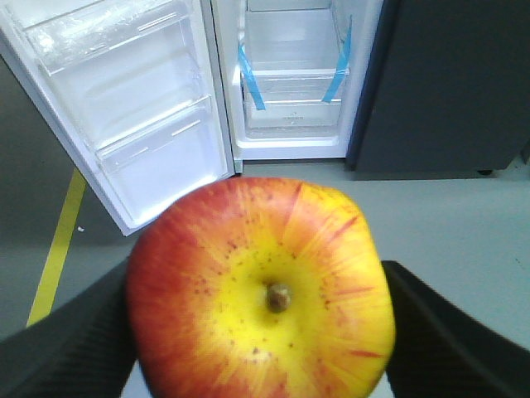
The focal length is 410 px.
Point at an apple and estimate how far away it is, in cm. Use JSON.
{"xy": [258, 296], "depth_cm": 9.8}
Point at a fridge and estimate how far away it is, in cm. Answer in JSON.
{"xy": [159, 93], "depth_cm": 88.6}
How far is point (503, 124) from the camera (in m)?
1.102
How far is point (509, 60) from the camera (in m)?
0.923
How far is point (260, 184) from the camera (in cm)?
10.6
